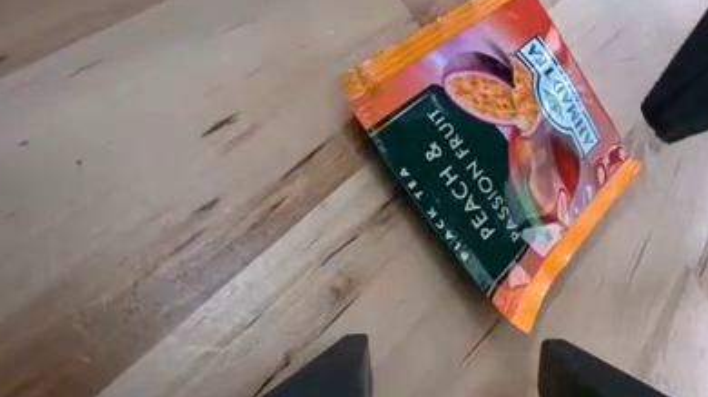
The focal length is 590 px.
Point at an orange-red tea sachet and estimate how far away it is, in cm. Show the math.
Position in the image: (496, 131)
Edge pixels: (427, 25), (573, 257)
Apparent size = √((573 − 427)² + (257 − 25)²) = 274 px
Physical size ≈ 6.5 cm
Depth = focal length × physical size / apparent size = 590 × 6.5 / 274 = 14.0 cm
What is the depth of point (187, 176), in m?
0.099
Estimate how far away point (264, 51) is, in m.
0.111
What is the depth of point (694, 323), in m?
0.182
